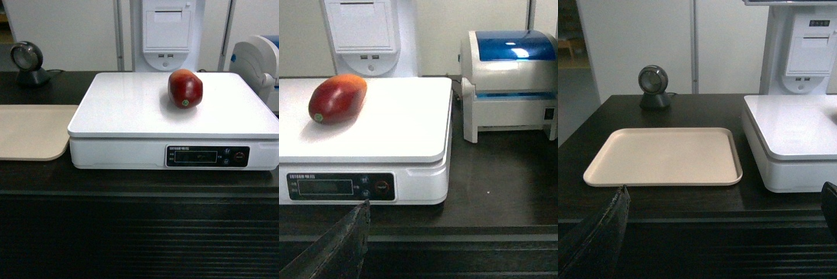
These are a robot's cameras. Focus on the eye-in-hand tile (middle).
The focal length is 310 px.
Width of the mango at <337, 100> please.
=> roughly 2.7 in
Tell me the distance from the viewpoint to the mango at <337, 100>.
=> roughly 15.6 in
